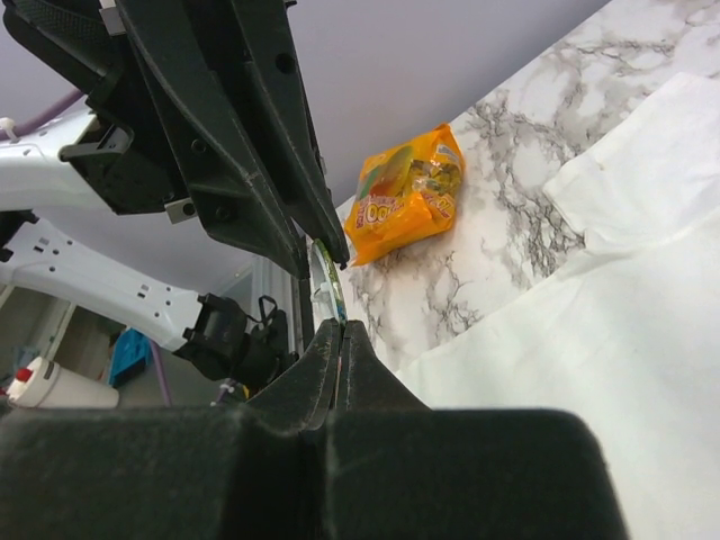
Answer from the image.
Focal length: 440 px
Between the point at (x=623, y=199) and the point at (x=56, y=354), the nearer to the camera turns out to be the point at (x=623, y=199).
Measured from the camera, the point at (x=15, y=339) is 231.3 cm away.
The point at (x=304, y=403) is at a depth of 8.0 cm.
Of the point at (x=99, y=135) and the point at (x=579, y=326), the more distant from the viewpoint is the point at (x=579, y=326).
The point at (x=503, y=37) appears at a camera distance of 64.2 cm.
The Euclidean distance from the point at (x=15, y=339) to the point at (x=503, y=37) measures 273.7 cm.
